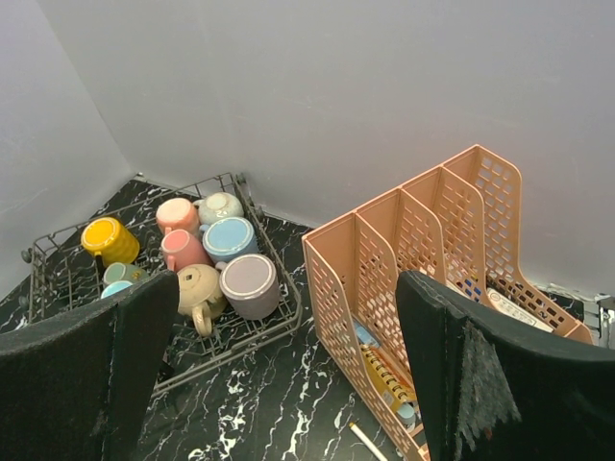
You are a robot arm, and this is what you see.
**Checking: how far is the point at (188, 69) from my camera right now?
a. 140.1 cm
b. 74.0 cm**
b. 74.0 cm

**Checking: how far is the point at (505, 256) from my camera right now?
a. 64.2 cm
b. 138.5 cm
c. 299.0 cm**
a. 64.2 cm

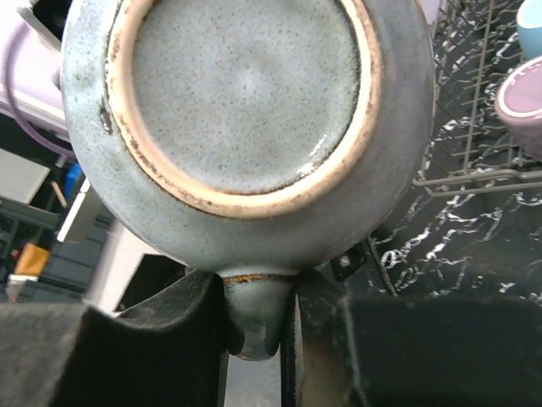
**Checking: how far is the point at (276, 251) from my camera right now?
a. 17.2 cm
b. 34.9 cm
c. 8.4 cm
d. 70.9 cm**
c. 8.4 cm

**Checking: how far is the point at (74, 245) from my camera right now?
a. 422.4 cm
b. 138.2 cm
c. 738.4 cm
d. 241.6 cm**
d. 241.6 cm

